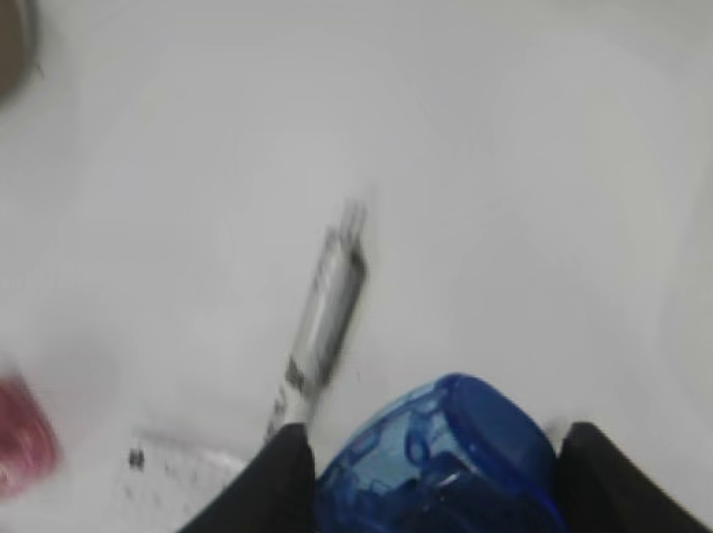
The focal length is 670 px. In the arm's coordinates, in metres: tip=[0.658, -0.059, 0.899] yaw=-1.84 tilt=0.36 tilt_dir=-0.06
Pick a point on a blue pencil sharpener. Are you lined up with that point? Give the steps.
Blue pencil sharpener: pixel (442, 491)
Spot straight below the gripper: (434, 442)
Gap right in the image ≈ 0.002 m
Gap up in the image ≈ -0.001 m
Image right, in the arm's axes = (cos(yaw), sin(yaw)) = (cos(-1.84), sin(-1.84)) = (-0.266, -0.964)
Image up, in the arm's axes = (-sin(yaw), cos(yaw)) = (0.964, -0.266)
Move = gap right * image right + gap up * image up = 0.002 * (-0.266, -0.964) + (-0.001) * (0.964, -0.266) = (-0.001, -0.002) m
Target = tip + move = (0.658, -0.059) + (-0.001, -0.002) = (0.657, -0.061) m
Distance to move = sqrt((-0.001)^2 + (-0.002)^2) = 0.002 m
Lined up (within 0.02 m)? 0.002 < 0.02, so yes
